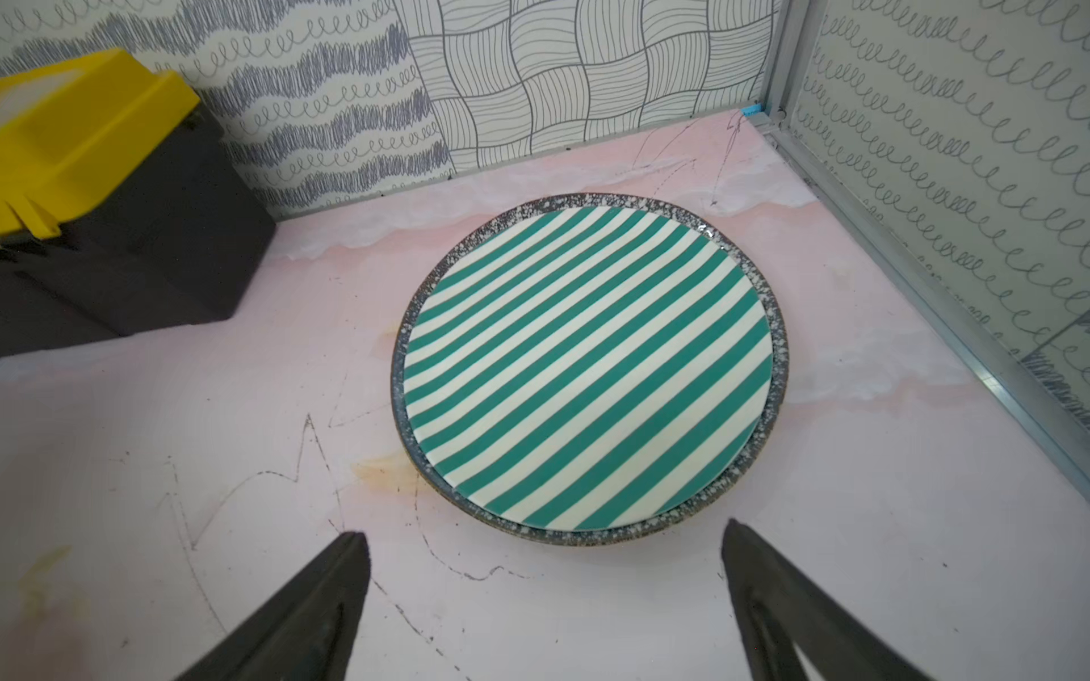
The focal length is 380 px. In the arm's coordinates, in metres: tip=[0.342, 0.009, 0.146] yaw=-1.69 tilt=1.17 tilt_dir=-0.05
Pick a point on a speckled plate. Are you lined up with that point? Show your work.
Speckled plate: pixel (588, 386)
Where the gripper would land if lowered vertically: (582, 615)
Gap right in the image ≈ 0.013 m
Gap up in the image ≈ 0.115 m
Image right, in the arm's axes = (cos(yaw), sin(yaw)) = (cos(-1.69), sin(-1.69)) = (-0.119, -0.993)
Image up, in the arm's axes = (-sin(yaw), cos(yaw)) = (0.993, -0.119)
Move = gap right · image right + gap up · image up = 0.013 · (-0.119, -0.993) + 0.115 · (0.993, -0.119) = (0.113, -0.027) m
Goal = tip + move = (0.342, 0.009) + (0.113, -0.027) = (0.455, -0.018) m
Distance to move = √(0.113² + (-0.027)²) = 0.116 m
Lined up (within 0.02 m)? 0.116 ≥ 0.02, so no
